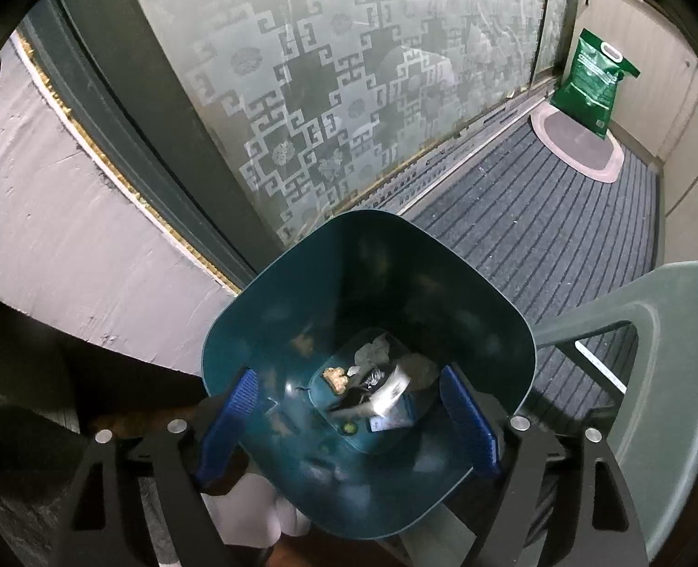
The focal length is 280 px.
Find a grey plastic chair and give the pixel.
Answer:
(647, 348)

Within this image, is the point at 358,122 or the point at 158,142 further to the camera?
the point at 358,122

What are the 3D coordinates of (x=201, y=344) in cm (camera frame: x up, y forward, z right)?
(-7.7, 32.0, -18.9)

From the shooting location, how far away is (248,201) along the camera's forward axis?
29.0cm

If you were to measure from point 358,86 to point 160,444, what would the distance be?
36.0cm

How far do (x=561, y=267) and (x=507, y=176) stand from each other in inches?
10.67

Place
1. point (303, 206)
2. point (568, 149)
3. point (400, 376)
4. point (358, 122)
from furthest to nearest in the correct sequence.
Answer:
point (568, 149) → point (400, 376) → point (303, 206) → point (358, 122)

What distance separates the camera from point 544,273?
48.8 centimetres

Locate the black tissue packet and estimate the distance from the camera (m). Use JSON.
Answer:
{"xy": [374, 385], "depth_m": 0.424}

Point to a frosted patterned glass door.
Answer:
[348, 95]

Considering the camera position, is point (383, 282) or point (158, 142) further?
point (383, 282)

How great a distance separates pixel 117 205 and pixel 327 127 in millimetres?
240

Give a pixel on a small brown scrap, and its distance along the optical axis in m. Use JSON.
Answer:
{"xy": [335, 376], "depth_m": 0.445}

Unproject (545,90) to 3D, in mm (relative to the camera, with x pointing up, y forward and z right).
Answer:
(738, 681, 743)

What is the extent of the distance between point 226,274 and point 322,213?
0.547ft

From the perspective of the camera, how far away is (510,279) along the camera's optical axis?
49.5 centimetres

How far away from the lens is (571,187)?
571 mm

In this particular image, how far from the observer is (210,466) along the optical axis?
64 mm

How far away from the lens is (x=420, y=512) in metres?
0.140

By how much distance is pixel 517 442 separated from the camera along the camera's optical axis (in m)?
0.063

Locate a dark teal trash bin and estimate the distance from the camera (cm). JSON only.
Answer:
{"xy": [237, 321], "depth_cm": 23.6}

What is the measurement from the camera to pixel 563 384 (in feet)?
1.292
